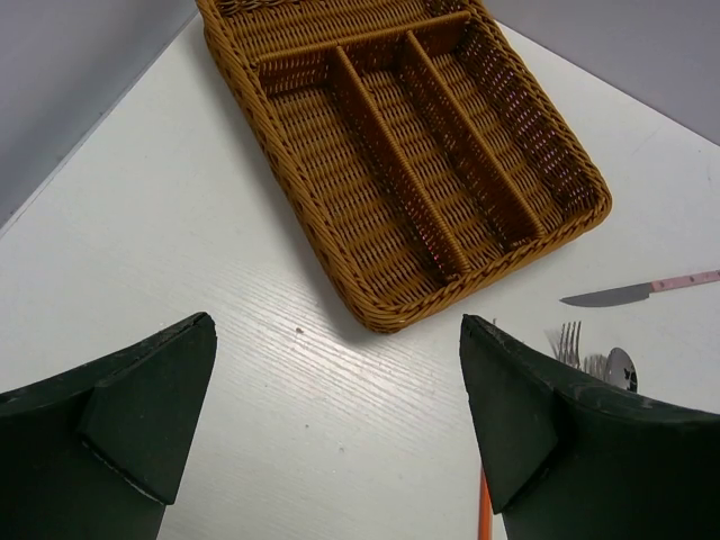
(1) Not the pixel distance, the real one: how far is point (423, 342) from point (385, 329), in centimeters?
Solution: 5cm.
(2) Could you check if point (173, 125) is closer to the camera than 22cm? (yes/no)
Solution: No.
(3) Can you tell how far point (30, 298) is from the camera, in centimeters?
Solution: 35cm.
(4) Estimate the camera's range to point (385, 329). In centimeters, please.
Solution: 38cm.
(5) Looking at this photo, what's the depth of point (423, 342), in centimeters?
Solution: 41cm.
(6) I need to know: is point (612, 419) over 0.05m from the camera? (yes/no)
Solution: Yes.
